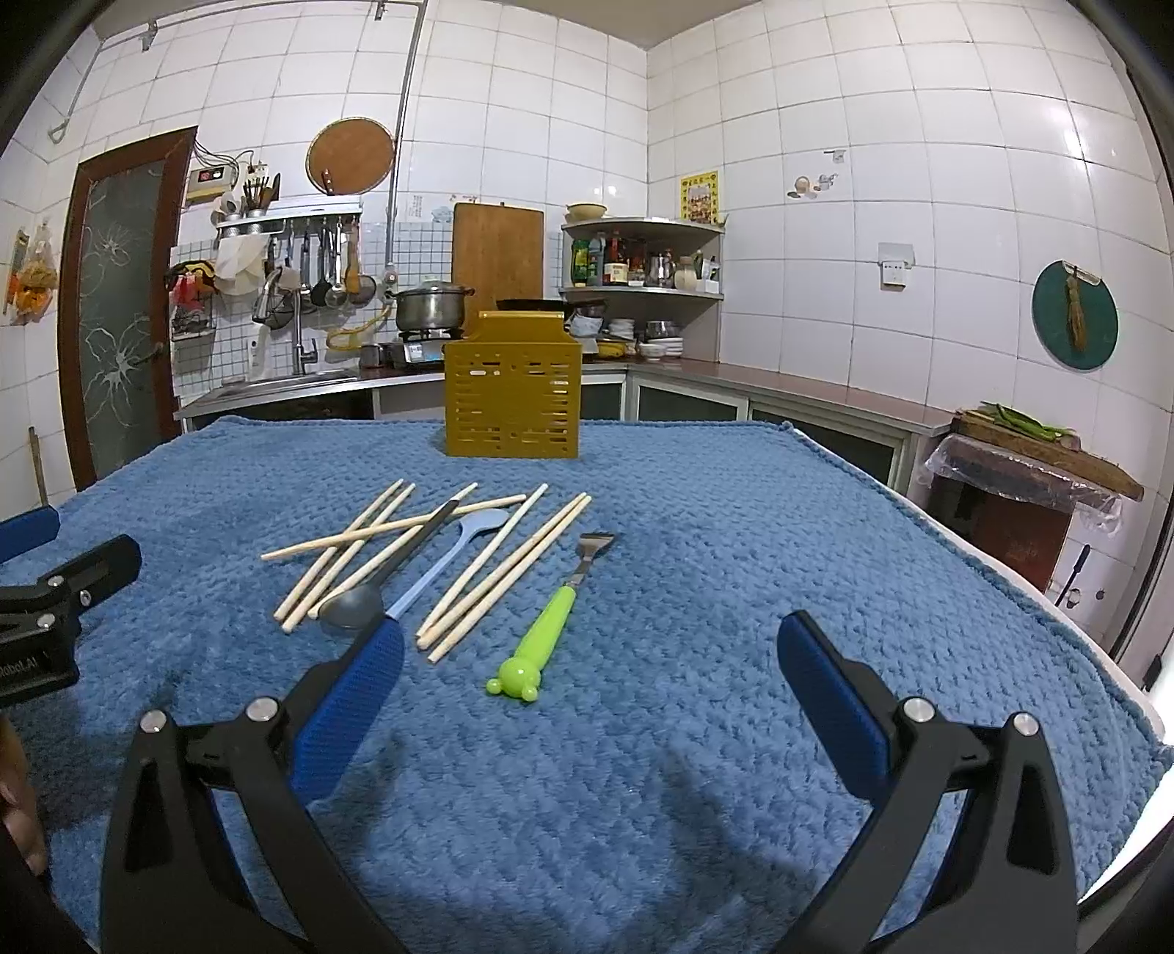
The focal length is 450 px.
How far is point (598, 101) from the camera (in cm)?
175.9
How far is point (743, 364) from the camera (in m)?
1.871
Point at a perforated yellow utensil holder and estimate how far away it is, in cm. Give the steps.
Position in the image: (515, 369)
Edges: (445, 383), (580, 385)
Size in pixels = sqrt((580 - 445)**2 + (385 - 383)**2) = 135 px
True size ~ 15.0 cm
Depth = focal length * true size / size in pixels = 450 * 15.0 / 135 = 50.0 cm
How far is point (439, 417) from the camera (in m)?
1.359
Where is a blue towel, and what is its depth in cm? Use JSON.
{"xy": [666, 803], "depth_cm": 13.0}
